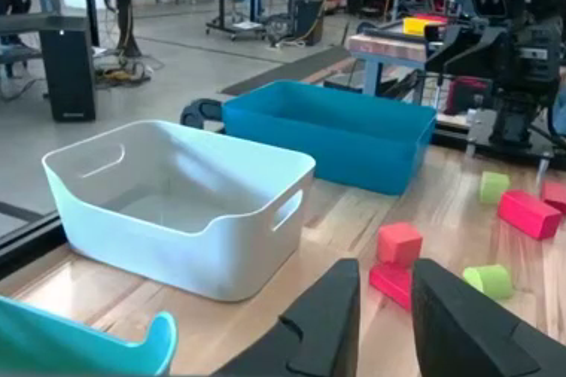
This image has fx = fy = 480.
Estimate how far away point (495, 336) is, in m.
0.07
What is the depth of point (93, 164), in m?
0.43
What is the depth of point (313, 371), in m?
0.06
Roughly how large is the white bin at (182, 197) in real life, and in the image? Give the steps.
Real size ≈ 19.9 cm
Edge pixels: (49, 178), (298, 235)
Apparent size = √((298 − 49)² + (235 − 178)²) = 255 px
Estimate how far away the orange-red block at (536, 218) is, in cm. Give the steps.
Real size ≈ 6.6 cm
Edge pixels: (501, 198), (556, 230)
Apparent size = √((556 − 501)² + (230 − 198)²) = 64 px
Depth = focal length × real size / apparent size = 480 × 6.6 / 64 = 49.5 cm
